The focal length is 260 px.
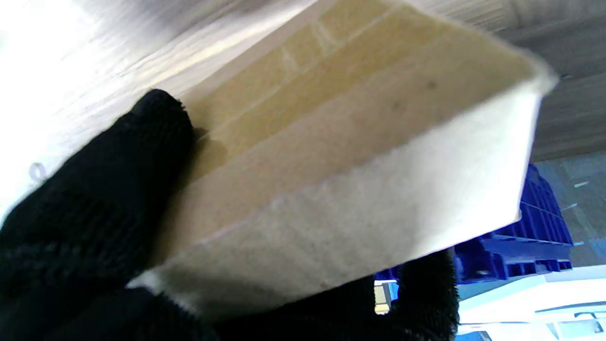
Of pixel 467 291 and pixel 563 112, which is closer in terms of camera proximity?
pixel 563 112

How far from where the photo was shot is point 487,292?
0.369 m

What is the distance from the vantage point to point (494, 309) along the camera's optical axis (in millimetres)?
361

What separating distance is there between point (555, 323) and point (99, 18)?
56.3 centimetres

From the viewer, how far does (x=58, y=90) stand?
19.2 centimetres

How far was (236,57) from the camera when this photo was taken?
0.169 metres

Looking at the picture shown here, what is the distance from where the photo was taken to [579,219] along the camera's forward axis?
345mm

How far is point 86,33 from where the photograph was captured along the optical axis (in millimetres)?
151

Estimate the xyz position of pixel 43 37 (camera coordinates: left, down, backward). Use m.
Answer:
(0.148, -0.082, -0.151)

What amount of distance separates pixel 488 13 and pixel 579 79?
0.408 ft

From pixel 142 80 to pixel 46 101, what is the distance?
0.089m

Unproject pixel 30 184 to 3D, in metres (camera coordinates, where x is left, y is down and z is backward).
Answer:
(0.373, 0.014, -0.364)

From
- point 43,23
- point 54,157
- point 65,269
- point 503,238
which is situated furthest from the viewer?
point 54,157

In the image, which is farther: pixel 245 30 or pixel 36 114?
pixel 36 114

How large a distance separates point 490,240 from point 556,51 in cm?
13.7

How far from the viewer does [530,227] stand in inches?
7.74

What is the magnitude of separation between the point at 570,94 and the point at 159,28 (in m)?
0.320

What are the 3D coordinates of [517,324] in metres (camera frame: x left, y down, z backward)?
(-0.308, 0.203, -0.345)

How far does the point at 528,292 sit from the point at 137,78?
521 millimetres

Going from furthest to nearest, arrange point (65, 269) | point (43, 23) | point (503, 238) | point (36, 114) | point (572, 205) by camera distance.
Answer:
point (572, 205) → point (36, 114) → point (503, 238) → point (43, 23) → point (65, 269)

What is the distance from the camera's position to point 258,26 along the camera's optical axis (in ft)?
0.496

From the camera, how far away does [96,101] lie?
20.6 cm
